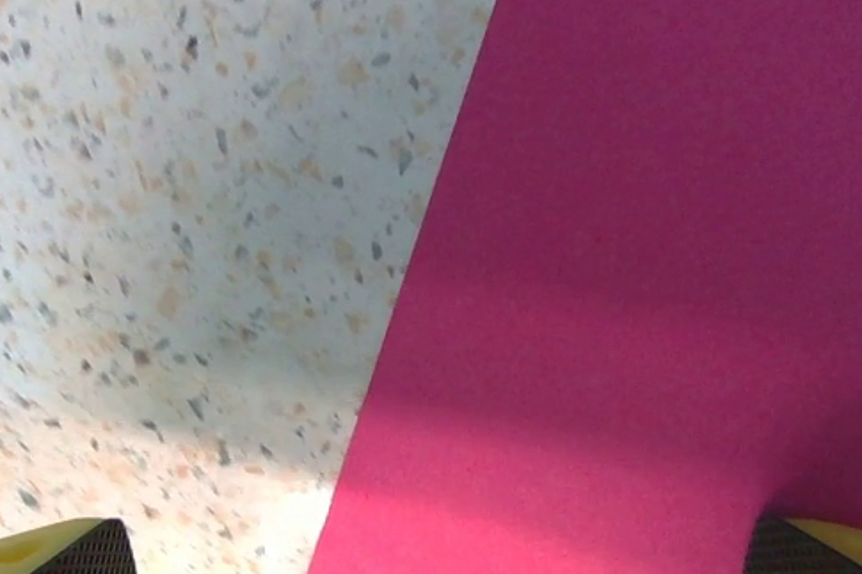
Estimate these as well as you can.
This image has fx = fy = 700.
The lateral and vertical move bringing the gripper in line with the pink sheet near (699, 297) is 1.3 in to the right and 1.3 in up.
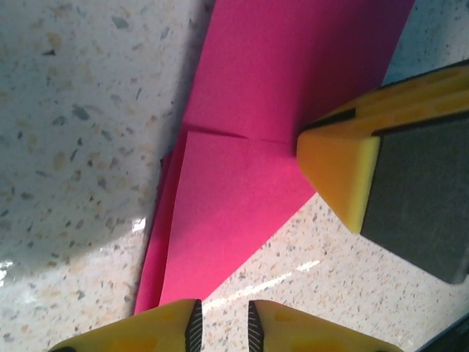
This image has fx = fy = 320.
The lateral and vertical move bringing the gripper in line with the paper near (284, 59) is 0.8 in to the right and 2.5 in up.
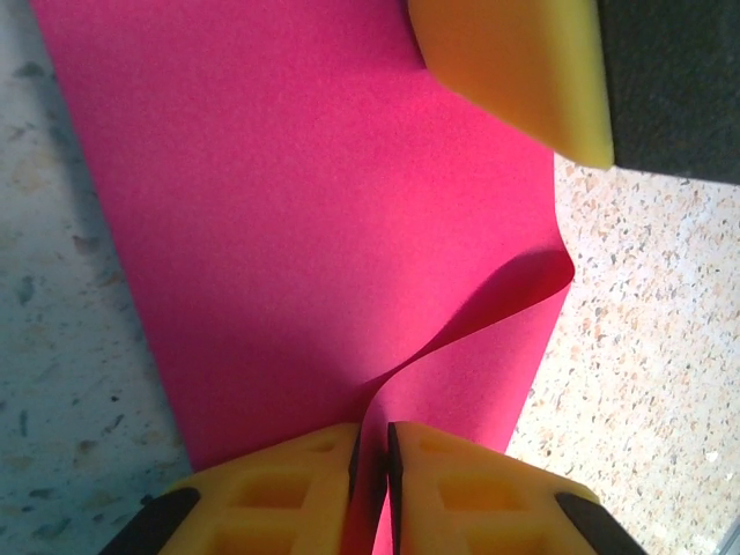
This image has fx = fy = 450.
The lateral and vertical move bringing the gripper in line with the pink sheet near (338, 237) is 0.3 in to the left and 1.7 in up.
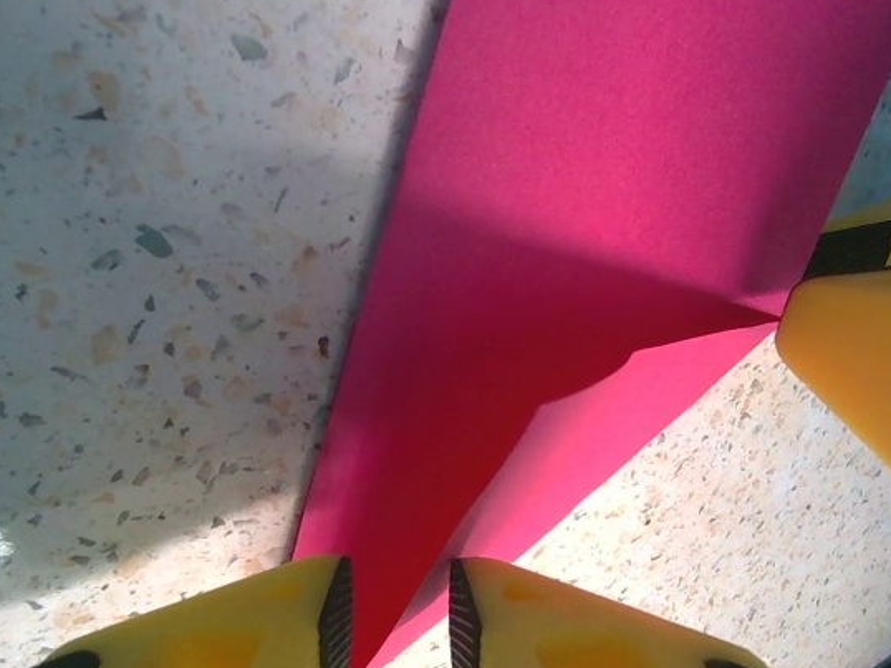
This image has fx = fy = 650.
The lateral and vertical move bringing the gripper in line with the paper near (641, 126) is 1.5 in to the right and 2.3 in up.
